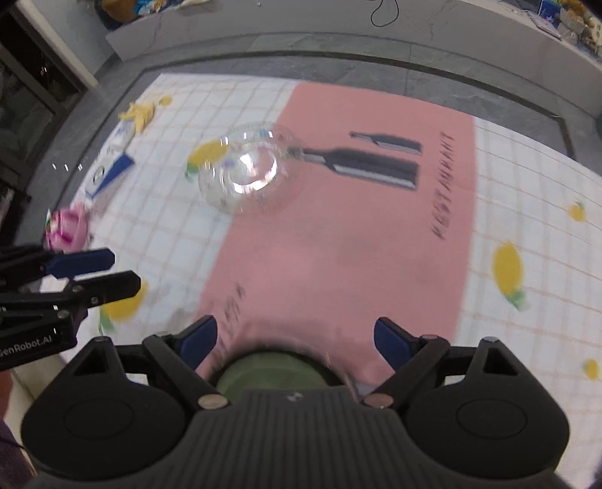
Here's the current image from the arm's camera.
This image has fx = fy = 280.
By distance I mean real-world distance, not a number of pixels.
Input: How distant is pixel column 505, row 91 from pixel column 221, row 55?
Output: 1367 mm.
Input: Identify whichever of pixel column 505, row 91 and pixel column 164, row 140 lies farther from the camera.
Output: Pixel column 505, row 91.
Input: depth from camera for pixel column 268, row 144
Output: 371 mm.
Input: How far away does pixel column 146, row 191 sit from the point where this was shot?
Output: 394 mm.
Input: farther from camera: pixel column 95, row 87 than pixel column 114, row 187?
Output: Yep.
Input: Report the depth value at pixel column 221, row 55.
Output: 1161 mm.
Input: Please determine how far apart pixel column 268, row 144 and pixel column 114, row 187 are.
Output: 286 mm.
